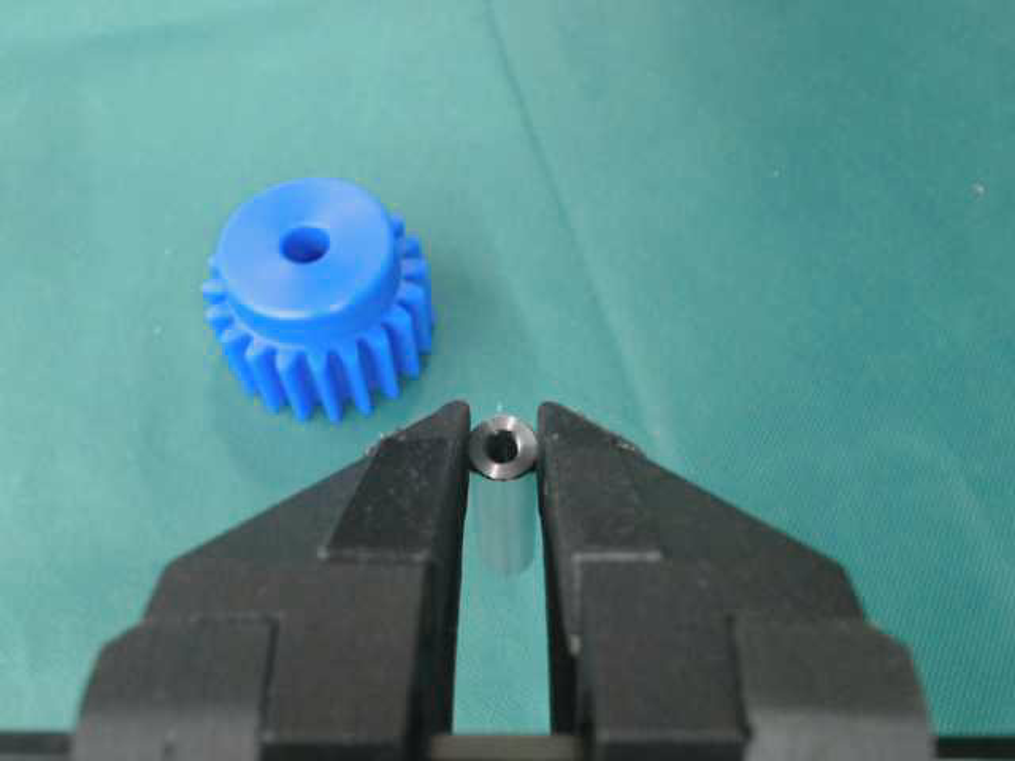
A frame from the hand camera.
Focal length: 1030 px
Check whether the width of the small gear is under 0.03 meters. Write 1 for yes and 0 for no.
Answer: 0
